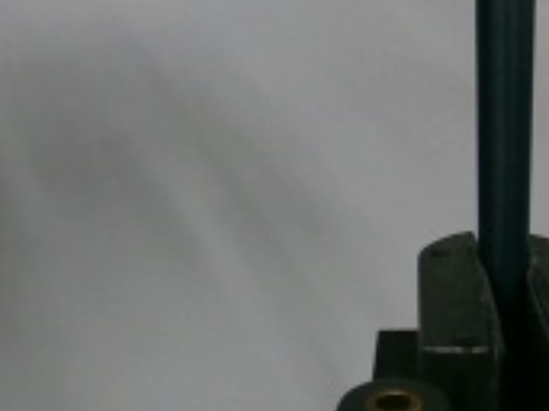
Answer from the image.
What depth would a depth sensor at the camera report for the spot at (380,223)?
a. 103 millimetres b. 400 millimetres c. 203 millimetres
c.

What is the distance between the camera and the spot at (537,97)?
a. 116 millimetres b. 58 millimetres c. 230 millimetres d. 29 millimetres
c.

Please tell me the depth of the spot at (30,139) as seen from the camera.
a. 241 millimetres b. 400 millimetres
a.

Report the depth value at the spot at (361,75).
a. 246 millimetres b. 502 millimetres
a.

